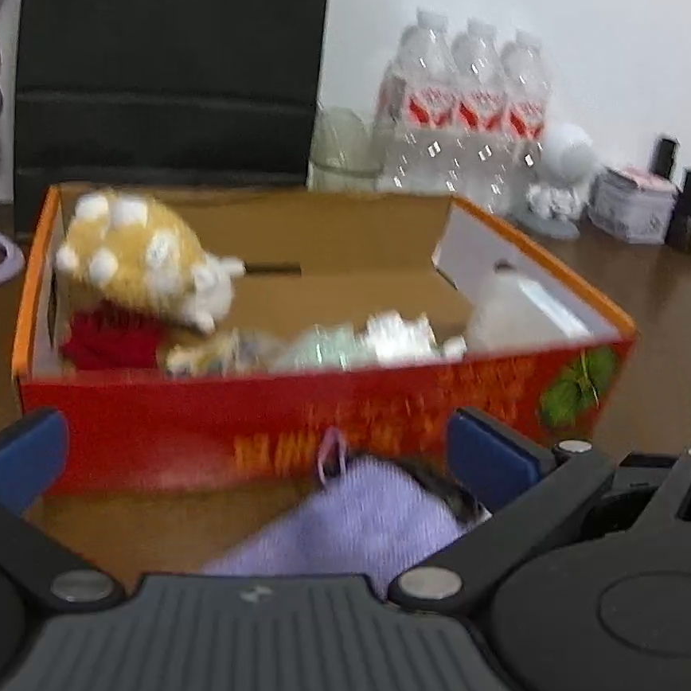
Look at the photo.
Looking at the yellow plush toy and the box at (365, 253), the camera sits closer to the yellow plush toy.
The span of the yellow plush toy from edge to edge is 5 cm.
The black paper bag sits 45 cm from the camera.
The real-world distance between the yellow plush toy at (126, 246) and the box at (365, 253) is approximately 25 cm.
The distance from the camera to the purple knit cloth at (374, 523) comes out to 22 cm.
